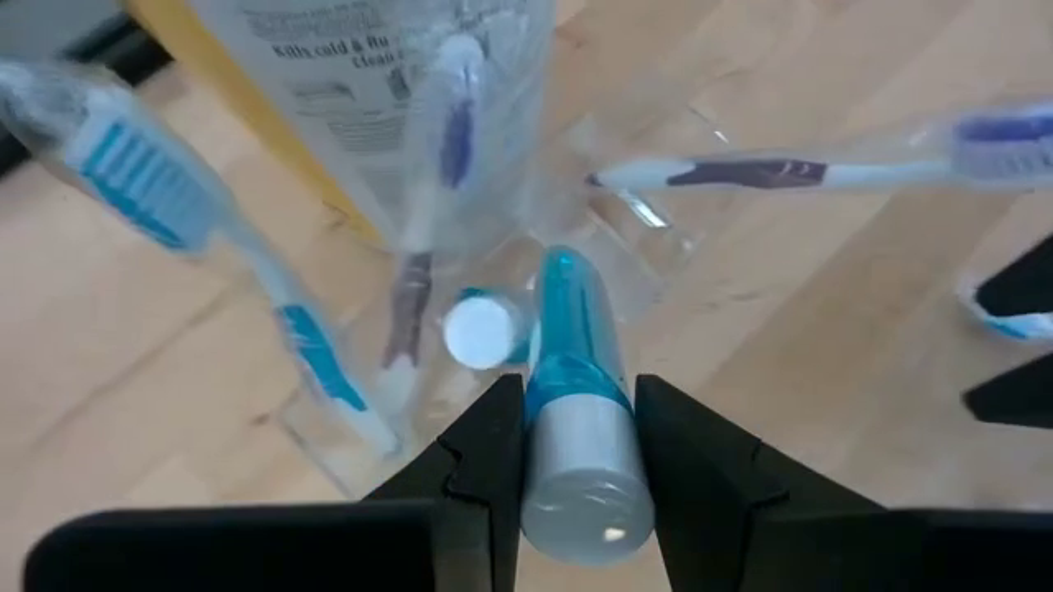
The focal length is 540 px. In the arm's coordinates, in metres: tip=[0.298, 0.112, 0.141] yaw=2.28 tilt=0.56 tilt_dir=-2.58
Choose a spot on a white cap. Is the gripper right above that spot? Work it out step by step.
White cap: at (481, 323)
Going straight down, the gripper lands at: (580, 394)
Gap right in the picture ≈ -0.021 m
Gap up in the picture ≈ 0.023 m
Picture right, in the arm's axes = (cos(yaw), sin(yaw)) = (cos(2.28), sin(2.28)) = (-0.651, 0.759)
Picture up, in the arm's axes = (-sin(yaw), cos(yaw)) = (-0.759, -0.651)
Move = gap right * picture right + gap up * picture up = -0.021 * (-0.651, 0.759) + 0.023 * (-0.759, -0.651) = (-0.004, -0.031) m
New position = tip + move = (0.298, 0.112) + (-0.004, -0.031) = (0.294, 0.081) m
Length of the move = sqrt((-0.004)^2 + (-0.031)^2) = 0.031 m
Lined up (within 0.02 m)? 0.031 >= 0.02, so no
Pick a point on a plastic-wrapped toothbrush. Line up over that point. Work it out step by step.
Plastic-wrapped toothbrush: at (107, 120)
Going straight down, the gripper lands at: (580, 394)
Gap right in the picture ≈ -0.072 m
Gap up in the picture ≈ 0.036 m
Picture right, in the arm's axes = (cos(yaw), sin(yaw)) = (cos(2.28), sin(2.28)) = (-0.651, 0.759)
Picture up, in the arm's axes = (-sin(yaw), cos(yaw)) = (-0.759, -0.651)
Move = gap right * picture right + gap up * picture up = -0.072 * (-0.651, 0.759) + 0.036 * (-0.759, -0.651) = (0.020, -0.078) m
New position = tip + move = (0.298, 0.112) + (0.020, -0.078) = (0.318, 0.034) m
Length of the move = sqrt(0.020^2 + (-0.078)^2) = 0.081 m
Lined up already (within 0.02 m)? 0.081 >= 0.02, so no
